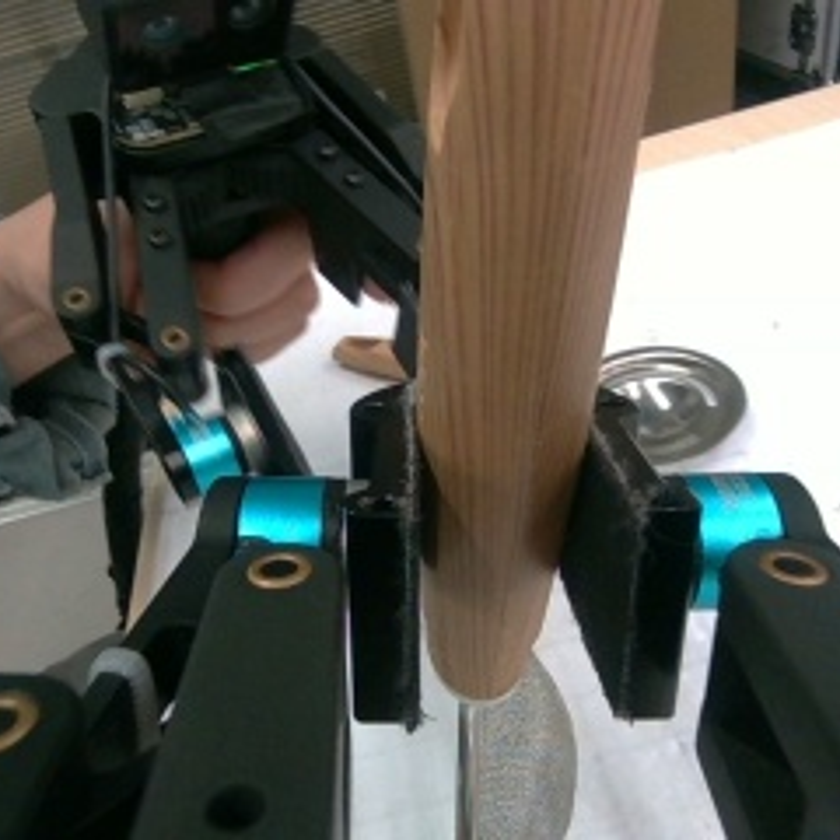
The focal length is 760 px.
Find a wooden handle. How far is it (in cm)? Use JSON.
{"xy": [540, 68], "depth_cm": 6.3}
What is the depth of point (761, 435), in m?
0.298
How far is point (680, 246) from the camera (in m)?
0.422
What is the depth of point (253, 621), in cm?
6.1
